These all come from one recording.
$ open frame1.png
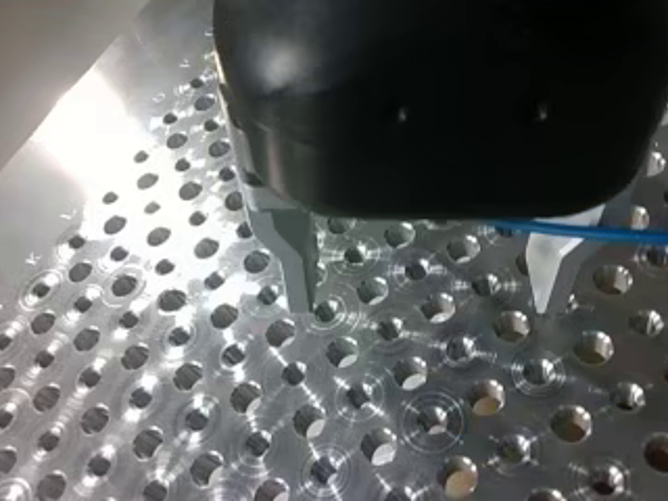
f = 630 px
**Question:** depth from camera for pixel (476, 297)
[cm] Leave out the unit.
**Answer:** 16.7

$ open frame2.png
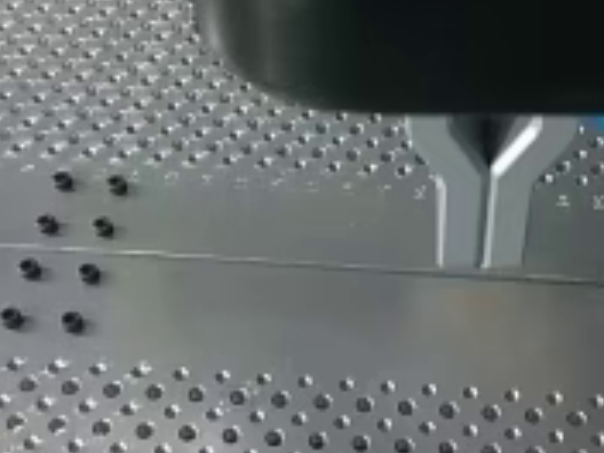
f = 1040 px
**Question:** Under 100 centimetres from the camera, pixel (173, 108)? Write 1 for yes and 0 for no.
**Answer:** 1

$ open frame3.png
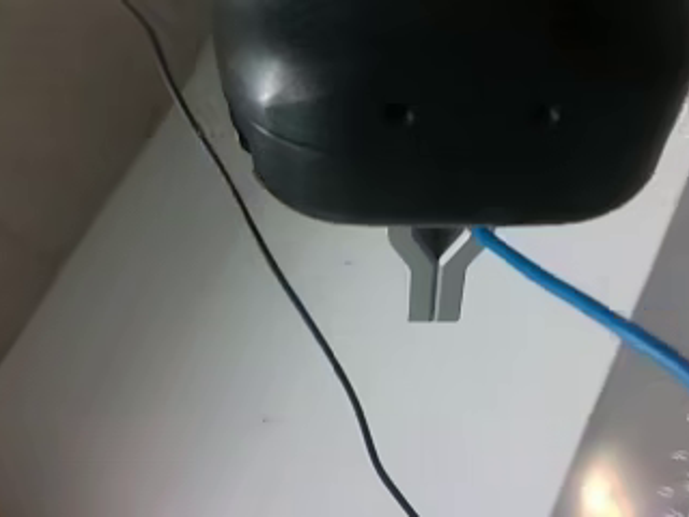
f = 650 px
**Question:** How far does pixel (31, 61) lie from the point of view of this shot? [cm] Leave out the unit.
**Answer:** 203.2

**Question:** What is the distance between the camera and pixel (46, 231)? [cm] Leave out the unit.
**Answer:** 215.2

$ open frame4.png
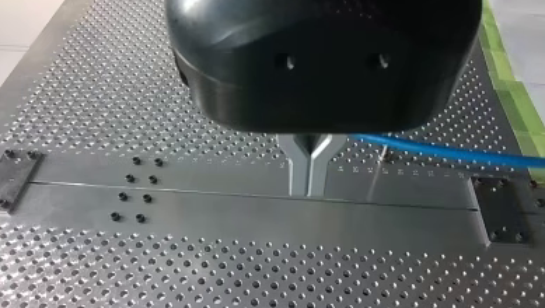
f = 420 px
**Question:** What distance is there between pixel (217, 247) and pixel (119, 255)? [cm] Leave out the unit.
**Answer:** 11.1

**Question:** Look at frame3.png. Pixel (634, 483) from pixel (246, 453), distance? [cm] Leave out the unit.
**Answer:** 110.2

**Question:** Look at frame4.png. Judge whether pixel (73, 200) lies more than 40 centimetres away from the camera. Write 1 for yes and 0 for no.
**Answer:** 1

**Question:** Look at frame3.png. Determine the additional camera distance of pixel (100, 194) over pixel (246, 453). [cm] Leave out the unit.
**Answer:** 93.3

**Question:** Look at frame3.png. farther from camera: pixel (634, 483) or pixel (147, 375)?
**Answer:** pixel (147, 375)

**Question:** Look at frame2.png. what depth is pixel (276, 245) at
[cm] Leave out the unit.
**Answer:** 55.7

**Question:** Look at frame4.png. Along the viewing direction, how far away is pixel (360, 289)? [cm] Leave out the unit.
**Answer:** 46.0

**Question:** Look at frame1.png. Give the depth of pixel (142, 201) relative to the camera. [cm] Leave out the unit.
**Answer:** 22.9

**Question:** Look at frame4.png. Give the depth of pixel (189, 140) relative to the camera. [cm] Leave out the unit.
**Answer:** 60.7

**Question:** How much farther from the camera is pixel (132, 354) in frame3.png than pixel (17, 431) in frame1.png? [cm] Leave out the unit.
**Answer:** 152.1

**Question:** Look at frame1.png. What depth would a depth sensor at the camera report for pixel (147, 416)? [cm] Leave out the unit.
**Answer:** 17.8

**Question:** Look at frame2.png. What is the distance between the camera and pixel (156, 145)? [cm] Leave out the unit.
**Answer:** 60.8

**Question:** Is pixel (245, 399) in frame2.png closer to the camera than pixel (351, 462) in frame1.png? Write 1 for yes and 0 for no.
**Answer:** 0

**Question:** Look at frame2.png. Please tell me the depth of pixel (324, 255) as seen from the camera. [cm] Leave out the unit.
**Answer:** 55.1

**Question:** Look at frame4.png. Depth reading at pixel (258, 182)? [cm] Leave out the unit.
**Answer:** 55.8

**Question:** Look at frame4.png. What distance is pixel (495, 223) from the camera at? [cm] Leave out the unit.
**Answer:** 51.4

